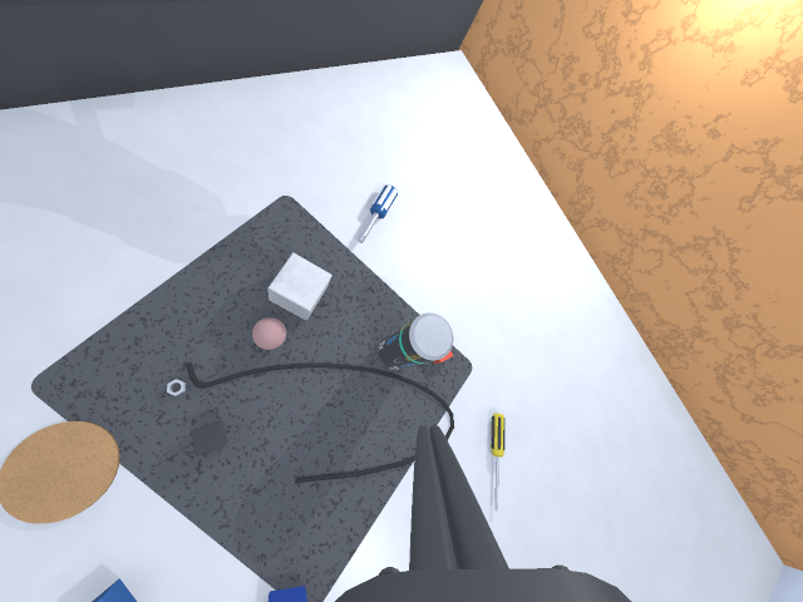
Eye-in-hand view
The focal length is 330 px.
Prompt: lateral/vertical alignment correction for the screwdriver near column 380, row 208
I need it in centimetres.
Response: left: 4, up: 18

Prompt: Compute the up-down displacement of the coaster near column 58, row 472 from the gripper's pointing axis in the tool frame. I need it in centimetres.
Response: down: 11

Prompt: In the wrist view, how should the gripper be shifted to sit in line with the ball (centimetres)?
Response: left: 17, up: 1

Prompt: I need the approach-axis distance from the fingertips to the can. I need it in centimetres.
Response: 19

